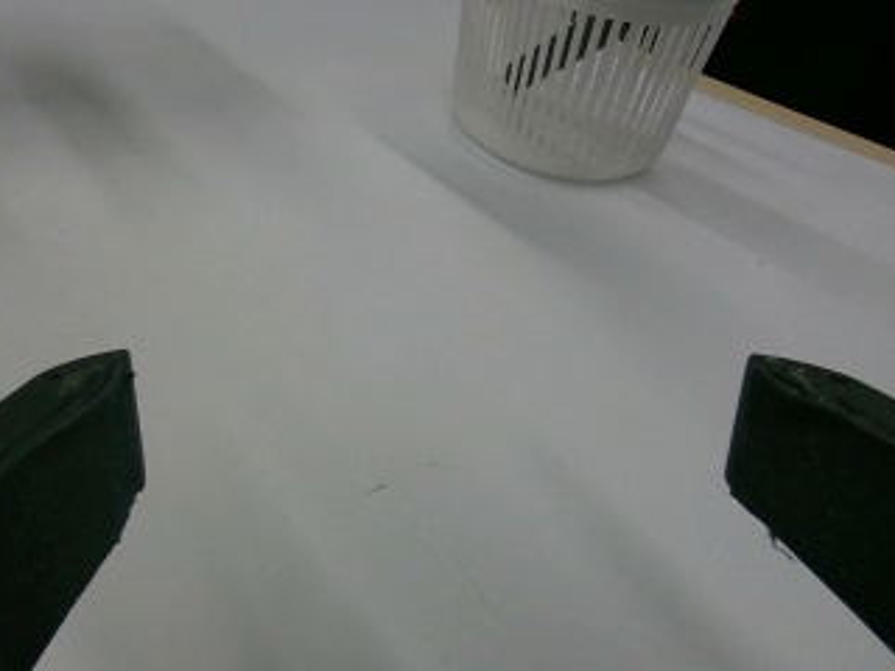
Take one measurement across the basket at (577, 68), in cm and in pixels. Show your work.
True size ~ 12.0 cm
Opposite edges: (454, 90), (689, 90)
Size in pixels = 689 - 454 = 235 px
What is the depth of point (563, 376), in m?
0.218
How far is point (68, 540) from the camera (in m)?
0.069
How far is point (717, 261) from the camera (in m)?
0.277
